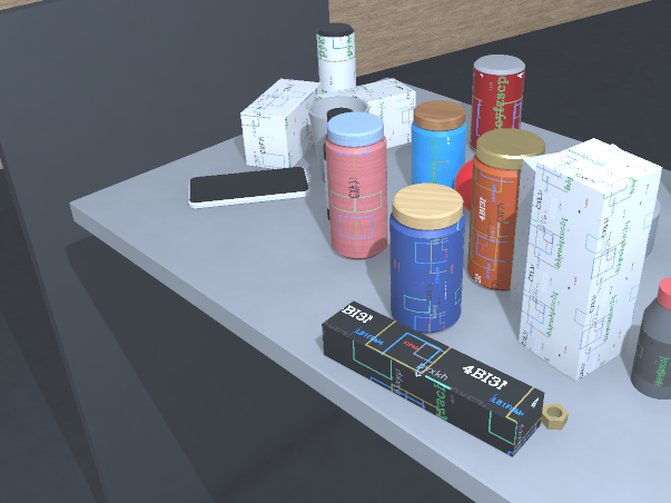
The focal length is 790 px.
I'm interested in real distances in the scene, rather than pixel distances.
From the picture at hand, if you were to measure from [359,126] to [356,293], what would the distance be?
0.17 m

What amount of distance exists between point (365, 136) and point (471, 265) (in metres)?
0.17

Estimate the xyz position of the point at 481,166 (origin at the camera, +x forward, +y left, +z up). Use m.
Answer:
(0.739, -0.137, 0.080)

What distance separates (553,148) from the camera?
1.07 meters

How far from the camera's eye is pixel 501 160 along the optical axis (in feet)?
2.36

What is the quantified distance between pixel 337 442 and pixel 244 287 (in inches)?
40.13

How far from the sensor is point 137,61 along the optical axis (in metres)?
1.16

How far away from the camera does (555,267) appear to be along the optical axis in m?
0.65

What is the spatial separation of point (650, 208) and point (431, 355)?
0.22 meters

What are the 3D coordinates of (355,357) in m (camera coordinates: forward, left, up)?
(0.697, -0.018, -0.093)

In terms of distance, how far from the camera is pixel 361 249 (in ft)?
2.78

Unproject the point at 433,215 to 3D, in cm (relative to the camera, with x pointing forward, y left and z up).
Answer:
(67.7, -8.4, 3.1)

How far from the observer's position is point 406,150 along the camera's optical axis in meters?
1.08

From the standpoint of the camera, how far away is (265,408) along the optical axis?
65.31 inches

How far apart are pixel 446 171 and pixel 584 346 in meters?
0.33

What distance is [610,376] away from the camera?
0.69m

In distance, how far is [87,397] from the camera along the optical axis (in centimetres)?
132.4
